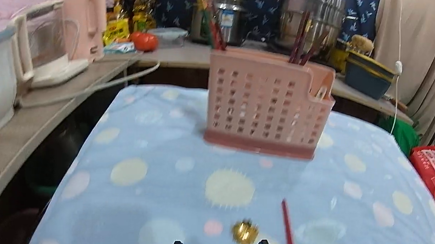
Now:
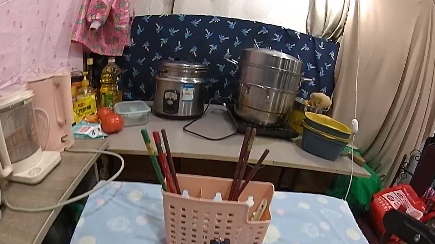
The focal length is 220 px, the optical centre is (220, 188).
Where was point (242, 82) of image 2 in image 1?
[284, 11]
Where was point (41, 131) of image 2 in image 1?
[69, 40]
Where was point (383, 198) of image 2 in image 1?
[422, 154]
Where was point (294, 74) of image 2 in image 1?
[338, 8]
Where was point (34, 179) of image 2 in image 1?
[56, 80]
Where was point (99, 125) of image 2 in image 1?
[131, 44]
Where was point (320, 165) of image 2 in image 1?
[364, 99]
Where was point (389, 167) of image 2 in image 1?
[427, 126]
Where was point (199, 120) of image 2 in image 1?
[238, 47]
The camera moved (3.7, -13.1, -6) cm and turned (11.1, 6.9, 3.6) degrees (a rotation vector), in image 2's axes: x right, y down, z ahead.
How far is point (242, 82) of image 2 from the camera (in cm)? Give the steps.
Match in image 1: (284, 11)
Lens distortion: too large to triangulate
Depth ≈ 84.0 cm
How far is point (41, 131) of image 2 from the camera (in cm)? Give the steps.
Match in image 1: (69, 40)
Lens distortion: too large to triangulate
Depth ≈ 47.1 cm
